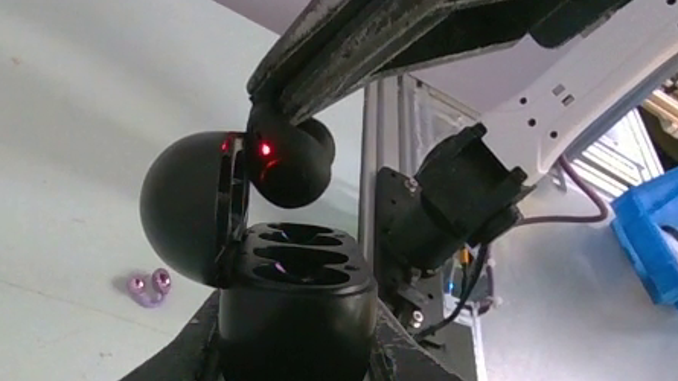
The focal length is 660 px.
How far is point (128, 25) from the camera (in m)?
0.632
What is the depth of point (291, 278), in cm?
9.7
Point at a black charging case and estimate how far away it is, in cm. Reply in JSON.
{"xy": [293, 377], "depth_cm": 9.4}
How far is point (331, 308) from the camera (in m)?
0.093
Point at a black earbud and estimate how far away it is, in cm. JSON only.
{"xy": [293, 156], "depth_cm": 12.9}
